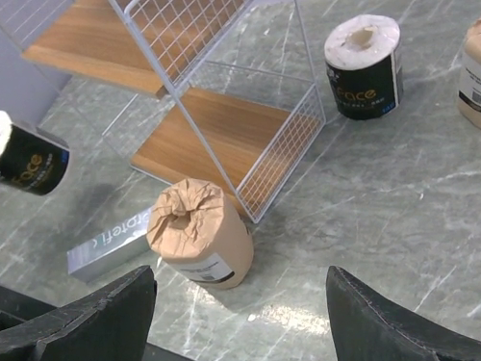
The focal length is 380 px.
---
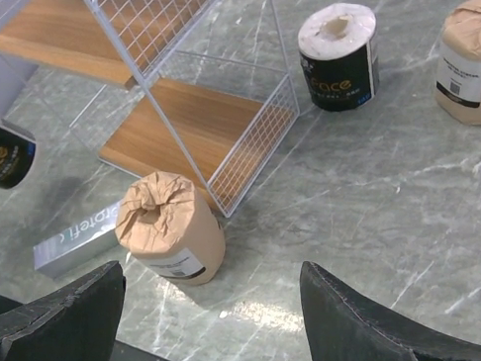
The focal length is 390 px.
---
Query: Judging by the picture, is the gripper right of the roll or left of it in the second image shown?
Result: Left.
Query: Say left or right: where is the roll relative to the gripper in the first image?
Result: Right.
